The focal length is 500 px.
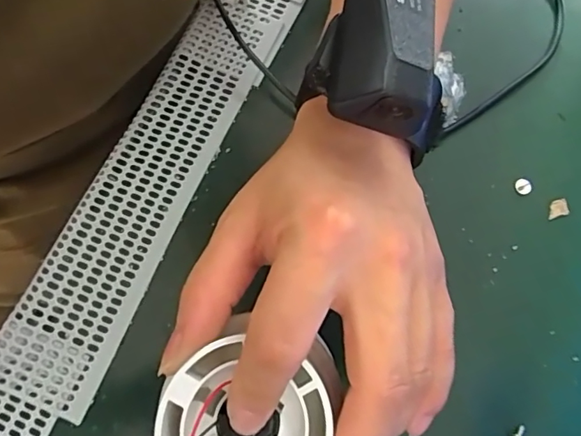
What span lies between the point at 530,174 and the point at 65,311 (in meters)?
0.244

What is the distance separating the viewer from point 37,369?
251 mm

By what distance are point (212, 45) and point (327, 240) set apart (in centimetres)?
17.7

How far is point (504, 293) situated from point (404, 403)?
120 millimetres

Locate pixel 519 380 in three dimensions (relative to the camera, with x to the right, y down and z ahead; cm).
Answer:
(10.9, 7.5, 24.3)

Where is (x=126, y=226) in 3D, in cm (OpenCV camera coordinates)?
(-8.3, 0.2, 26.3)

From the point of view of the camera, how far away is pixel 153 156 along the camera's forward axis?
269 millimetres

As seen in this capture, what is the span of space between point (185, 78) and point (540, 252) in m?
0.211

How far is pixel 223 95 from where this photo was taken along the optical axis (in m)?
0.274

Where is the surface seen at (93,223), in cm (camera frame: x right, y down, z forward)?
(-9.9, 0.1, 26.3)

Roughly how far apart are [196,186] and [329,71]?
0.384 ft

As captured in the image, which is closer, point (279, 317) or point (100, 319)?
point (279, 317)

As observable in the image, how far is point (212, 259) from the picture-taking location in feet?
0.580

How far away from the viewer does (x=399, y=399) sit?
0.155 metres

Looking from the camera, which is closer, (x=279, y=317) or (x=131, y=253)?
(x=279, y=317)

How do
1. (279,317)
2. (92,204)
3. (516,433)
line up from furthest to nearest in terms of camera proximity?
(92,204) → (516,433) → (279,317)

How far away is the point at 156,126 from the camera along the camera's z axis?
0.271 m

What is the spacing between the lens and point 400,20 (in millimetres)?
158

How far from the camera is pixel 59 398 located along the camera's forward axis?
0.817ft

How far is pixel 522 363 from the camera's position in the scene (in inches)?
9.64

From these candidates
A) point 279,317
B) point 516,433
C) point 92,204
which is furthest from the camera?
point 92,204

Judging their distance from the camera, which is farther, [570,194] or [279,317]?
[570,194]

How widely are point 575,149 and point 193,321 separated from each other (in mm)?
220
